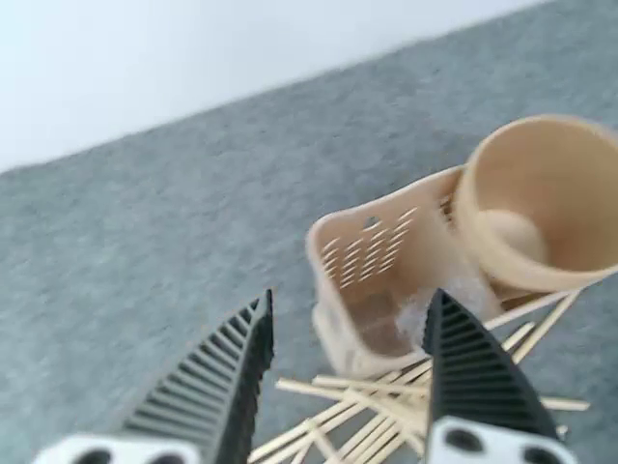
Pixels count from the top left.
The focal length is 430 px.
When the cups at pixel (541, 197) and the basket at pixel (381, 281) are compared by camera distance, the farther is the basket.
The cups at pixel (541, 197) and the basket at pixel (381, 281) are 5.4 in apart.
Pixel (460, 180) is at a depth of 8.6 in.
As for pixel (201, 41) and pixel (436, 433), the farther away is pixel (201, 41).
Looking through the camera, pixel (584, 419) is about 12.3 in away.
